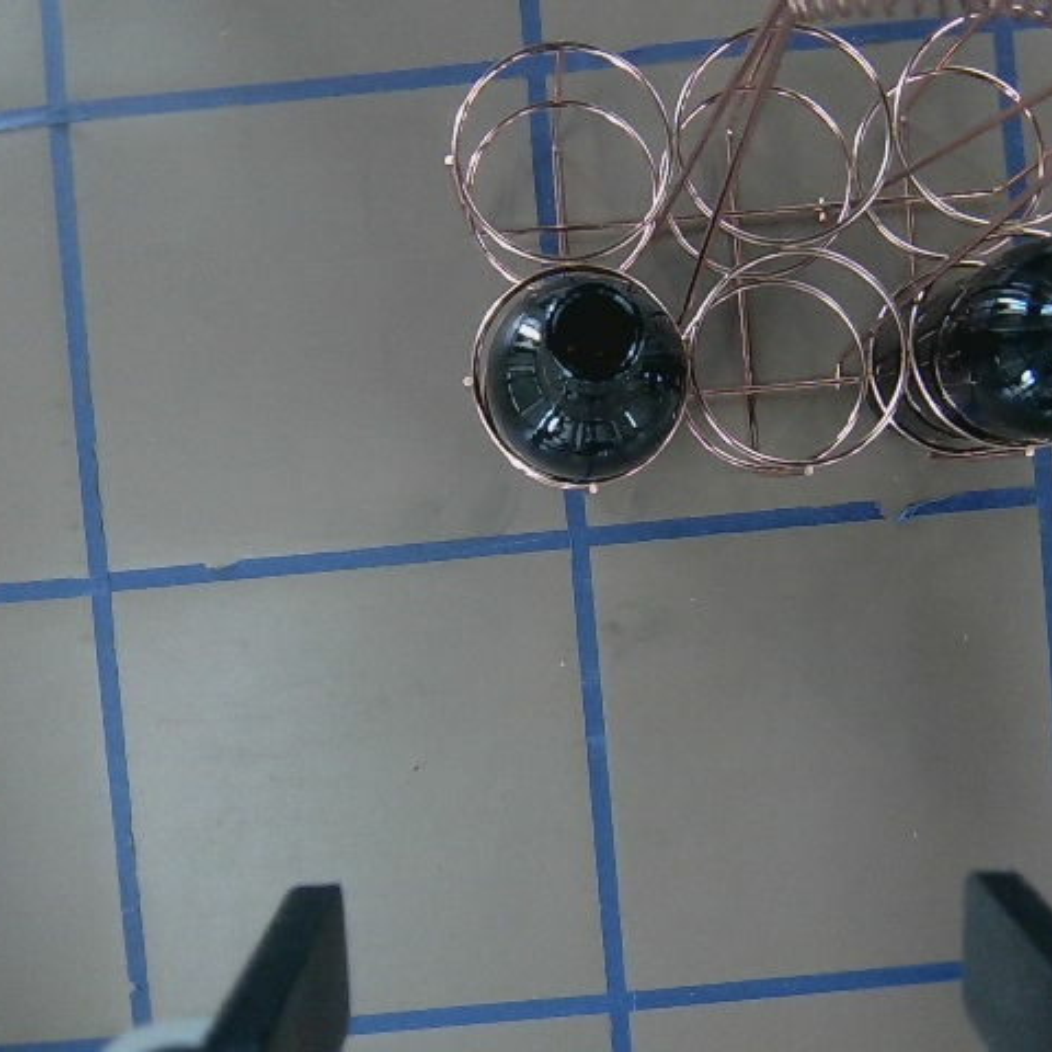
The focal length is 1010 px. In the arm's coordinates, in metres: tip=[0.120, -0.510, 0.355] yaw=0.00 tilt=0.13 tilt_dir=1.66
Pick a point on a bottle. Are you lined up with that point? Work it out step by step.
Bottle: at (584, 362)
Where the gripper would land: (608, 664)
Error right in the picture ≈ -0.009 m
Error up in the picture ≈ 0.104 m
Picture right, in the arm's axes = (cos(yaw), sin(yaw)) = (cos(0.00), sin(0.00)) = (1.000, 0.000)
Picture up, in the arm's axes = (-sin(yaw), cos(yaw)) = (0.000, 1.000)
Move = error right × picture right + error up × picture up = -0.009 × (1.000, 0.000) + 0.104 × (0.000, 1.000) = (-0.009, 0.104) m
Target = tip + move = (0.120, -0.510) + (-0.009, 0.104) = (0.111, -0.406) m
Distance to move = √((-0.009)² + 0.104²) = 0.104 m
Lined up (within 0.02 m)? 0.104 ≥ 0.02, so no
